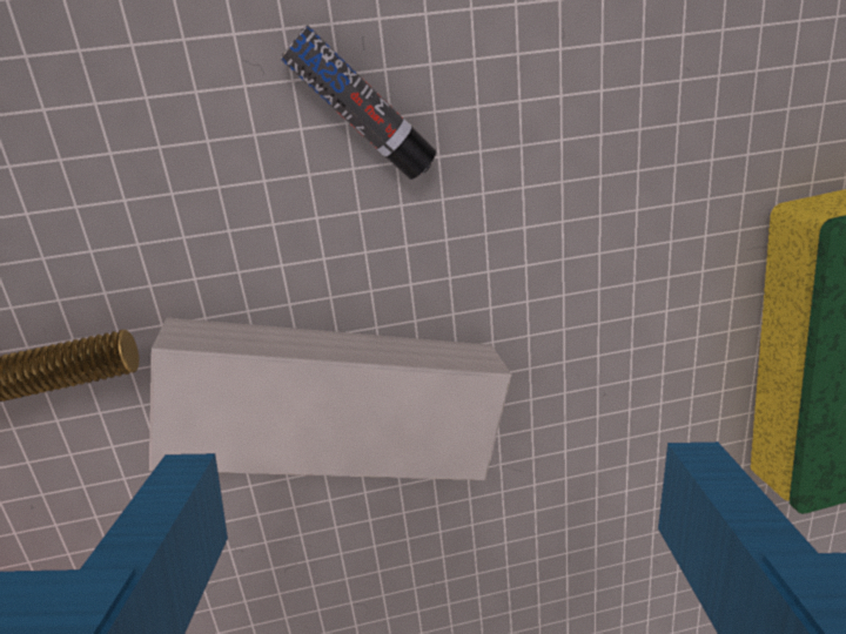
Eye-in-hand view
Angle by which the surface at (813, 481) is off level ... 0 degrees
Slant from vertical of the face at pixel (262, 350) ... 1 degree
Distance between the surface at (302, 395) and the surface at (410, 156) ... 0.069 m
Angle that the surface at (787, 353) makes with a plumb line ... 0 degrees
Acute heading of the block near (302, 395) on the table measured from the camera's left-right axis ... 10 degrees
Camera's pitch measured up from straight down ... 25 degrees
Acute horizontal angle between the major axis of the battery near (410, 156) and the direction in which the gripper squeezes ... 45 degrees
